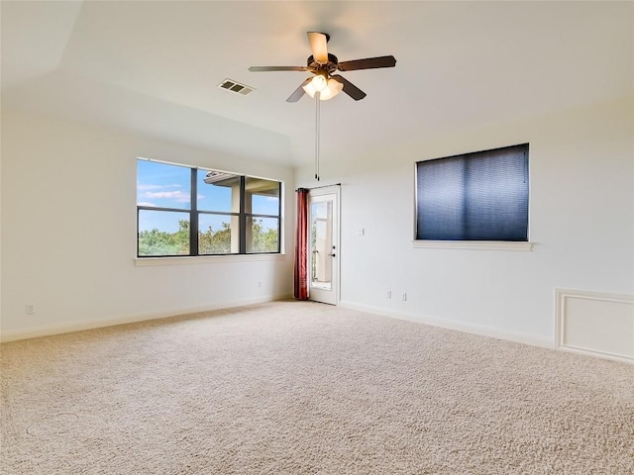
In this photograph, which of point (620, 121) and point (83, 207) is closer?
point (620, 121)

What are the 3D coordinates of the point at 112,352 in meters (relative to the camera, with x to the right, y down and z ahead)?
(-2.19, 1.23, 3.44)

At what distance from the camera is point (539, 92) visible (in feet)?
11.7

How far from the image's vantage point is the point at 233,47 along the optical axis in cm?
309

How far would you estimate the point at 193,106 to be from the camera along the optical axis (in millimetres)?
4398

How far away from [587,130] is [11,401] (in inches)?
233

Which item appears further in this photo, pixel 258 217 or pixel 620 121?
pixel 258 217

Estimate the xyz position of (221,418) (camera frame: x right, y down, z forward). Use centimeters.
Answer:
(-66, 125, 222)

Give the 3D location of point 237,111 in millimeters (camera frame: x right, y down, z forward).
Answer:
(-1137, -1802, 4590)

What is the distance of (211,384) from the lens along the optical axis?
2729mm

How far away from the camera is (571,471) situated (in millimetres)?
1745

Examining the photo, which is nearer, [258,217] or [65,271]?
[65,271]

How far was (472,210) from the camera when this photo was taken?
4.46 metres

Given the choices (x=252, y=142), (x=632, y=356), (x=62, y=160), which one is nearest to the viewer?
(x=632, y=356)

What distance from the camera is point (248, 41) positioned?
300 cm

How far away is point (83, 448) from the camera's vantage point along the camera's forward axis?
6.20ft

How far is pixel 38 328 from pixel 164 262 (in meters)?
1.66

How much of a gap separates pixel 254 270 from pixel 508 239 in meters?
4.23

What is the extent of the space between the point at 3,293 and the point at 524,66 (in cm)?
627

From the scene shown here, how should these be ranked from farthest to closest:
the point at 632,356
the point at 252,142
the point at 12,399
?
1. the point at 252,142
2. the point at 632,356
3. the point at 12,399

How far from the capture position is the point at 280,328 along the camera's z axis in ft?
14.6

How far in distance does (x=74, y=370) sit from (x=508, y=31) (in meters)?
4.97

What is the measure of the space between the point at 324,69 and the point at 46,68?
295 centimetres
